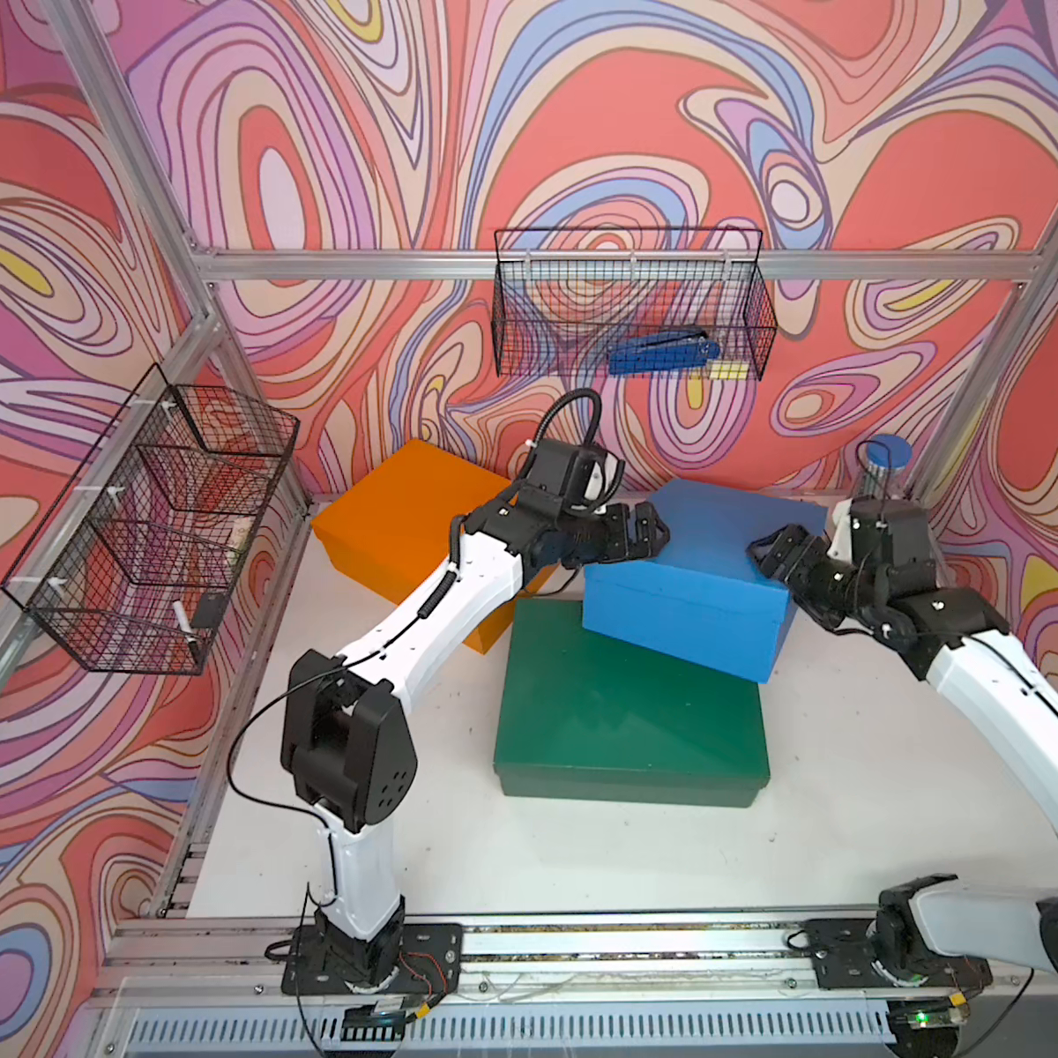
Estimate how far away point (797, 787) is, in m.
0.894
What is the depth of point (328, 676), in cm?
48.6
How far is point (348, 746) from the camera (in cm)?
48.1
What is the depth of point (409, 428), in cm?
114.8
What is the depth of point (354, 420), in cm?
113.2
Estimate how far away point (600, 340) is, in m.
1.030
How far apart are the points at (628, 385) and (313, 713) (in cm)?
78.2
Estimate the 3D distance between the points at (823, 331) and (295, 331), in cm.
82.8
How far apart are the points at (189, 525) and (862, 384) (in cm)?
108.9
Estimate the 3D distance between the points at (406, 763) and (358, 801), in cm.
4.4
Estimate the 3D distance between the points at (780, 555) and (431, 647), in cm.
40.2
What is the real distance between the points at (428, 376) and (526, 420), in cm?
18.6
